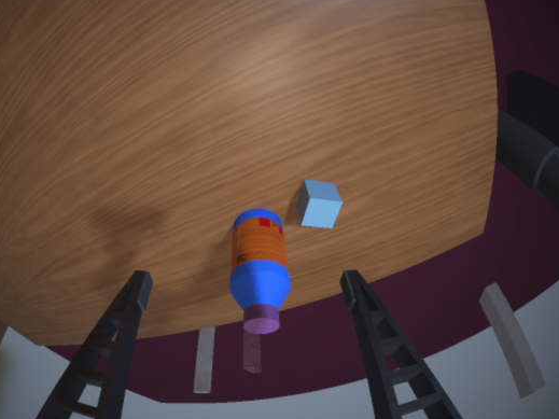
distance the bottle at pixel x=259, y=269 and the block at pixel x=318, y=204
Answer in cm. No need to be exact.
8 centimeters.

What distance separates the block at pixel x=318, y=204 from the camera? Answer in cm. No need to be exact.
25 centimeters.

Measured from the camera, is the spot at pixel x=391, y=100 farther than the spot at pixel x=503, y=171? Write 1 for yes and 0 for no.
0

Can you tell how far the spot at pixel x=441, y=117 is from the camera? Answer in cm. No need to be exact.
24 centimeters.

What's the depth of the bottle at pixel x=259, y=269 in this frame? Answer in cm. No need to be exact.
22 centimeters.

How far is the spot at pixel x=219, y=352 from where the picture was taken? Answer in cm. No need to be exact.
237 centimeters.

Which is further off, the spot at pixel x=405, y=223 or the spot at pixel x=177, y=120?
The spot at pixel x=405, y=223.

